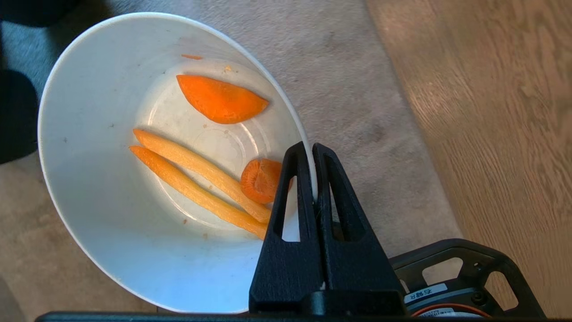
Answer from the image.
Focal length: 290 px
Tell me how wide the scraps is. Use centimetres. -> 2.0 cm.
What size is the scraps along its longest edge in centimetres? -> 3.9 cm.
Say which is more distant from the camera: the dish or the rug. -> The rug.
